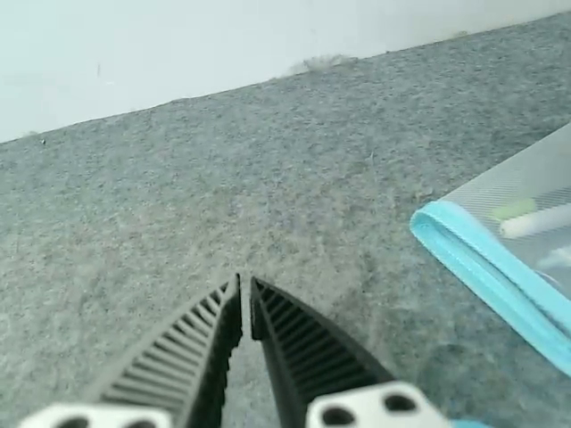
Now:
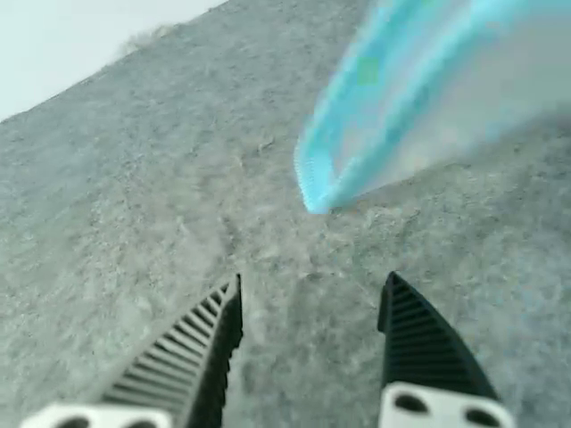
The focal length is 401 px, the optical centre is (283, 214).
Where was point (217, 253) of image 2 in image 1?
[350, 285]
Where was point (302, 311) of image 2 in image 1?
[434, 382]
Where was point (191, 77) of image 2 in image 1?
[356, 108]
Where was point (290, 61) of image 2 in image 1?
[465, 120]
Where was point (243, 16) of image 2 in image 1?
[421, 66]
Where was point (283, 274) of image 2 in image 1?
[419, 333]
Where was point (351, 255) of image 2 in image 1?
[504, 342]
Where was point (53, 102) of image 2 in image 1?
[220, 96]
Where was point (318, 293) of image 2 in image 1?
[458, 370]
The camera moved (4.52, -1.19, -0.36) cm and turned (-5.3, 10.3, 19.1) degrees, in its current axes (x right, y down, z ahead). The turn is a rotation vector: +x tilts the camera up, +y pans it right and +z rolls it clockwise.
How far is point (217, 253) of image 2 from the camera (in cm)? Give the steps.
Same point in image 1: (350, 285)
Lens distortion: small
Without the rotation = (350, 285) rotated by (5.3, -10.3, -19.1) degrees = (291, 234)
Parallax in x = 291 − 217 = 74 px
Pixels from centre = 291 − 283 = 8 px
Depth = (focal length × move right − pixels from centre × move ahead) ÷ parallax = (401 × 4.52 − 8 × (-0.36)) ÷ 74 = (1812.52 − (-2.88)) ÷ 74 = 1815.4 ÷ 74 = 24.5 cm
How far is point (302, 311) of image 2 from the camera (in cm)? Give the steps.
Same point in image 1: (434, 382)
Lens distortion: small
Without the rotation = (434, 382) rotated by (5.3, -10.3, -19.1) degrees = (390, 291)
Parallax in x = 390 − 302 = 88 px
Pixels from centre = 390 − 283 = 107 px
Depth = (focal length × move right − pixels from centre × move ahead) ÷ parallax = (401 × 4.52 − 107 × (-0.36)) ÷ 88 = (1812.52 − (-38.52)) ÷ 88 = 1851.04 ÷ 88 = 21.0 cm
